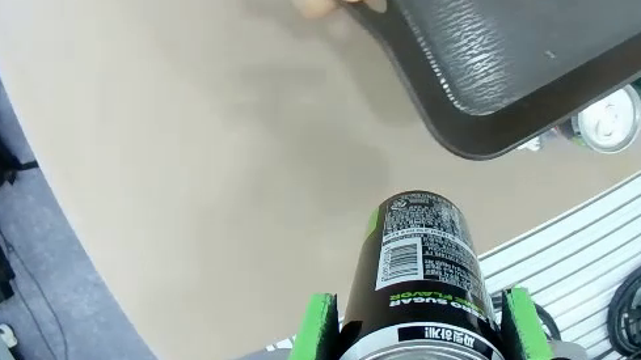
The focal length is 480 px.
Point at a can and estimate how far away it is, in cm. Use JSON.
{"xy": [421, 267], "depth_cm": 14.6}
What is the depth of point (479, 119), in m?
0.295
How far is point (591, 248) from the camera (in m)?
0.628
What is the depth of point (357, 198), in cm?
47.8
